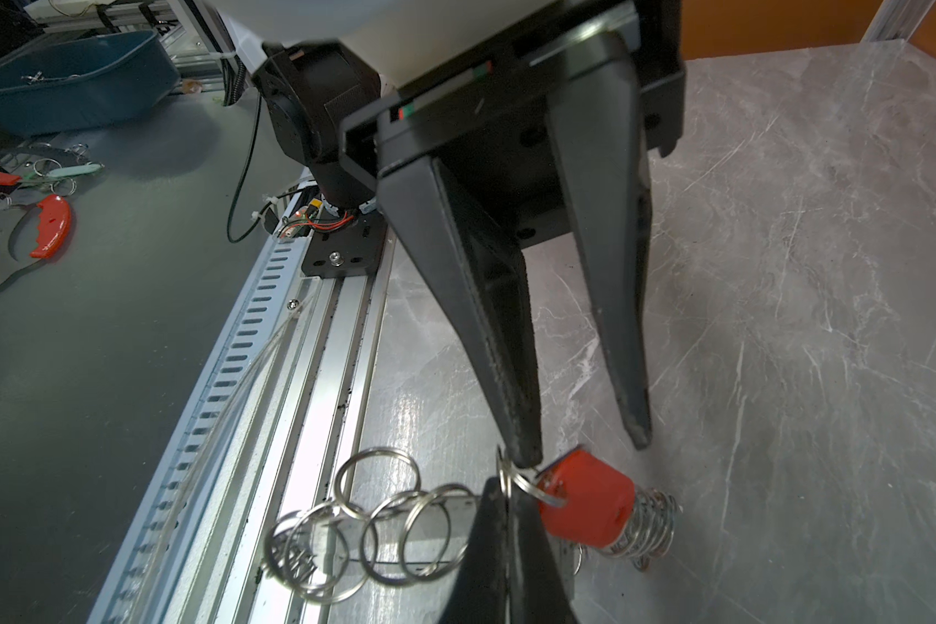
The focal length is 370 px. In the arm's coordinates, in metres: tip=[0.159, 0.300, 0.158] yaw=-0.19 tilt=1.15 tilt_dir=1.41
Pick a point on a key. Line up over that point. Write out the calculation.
Key: at (583, 500)
Where the gripper would land: (517, 554)
Offset right in the picture ≈ 0.022 m
Offset up in the picture ≈ 0.000 m
Picture right, in the arm's axes = (cos(yaw), sin(yaw)) = (cos(-0.19), sin(-0.19)) = (0.982, -0.189)
Picture up, in the arm's axes = (-sin(yaw), cos(yaw)) = (0.189, 0.982)
Move = offset right × picture right + offset up × picture up = 0.022 × (0.982, -0.189) + 0.000 × (0.189, 0.982) = (0.022, -0.004) m
Goal = tip + move = (0.159, 0.300) + (0.022, -0.004) = (0.181, 0.296) m
Length of the move = √(0.022² + (-0.004)²) = 0.022 m
Lined up before moving (within 0.02 m)? 0.022 ≥ 0.02, so no
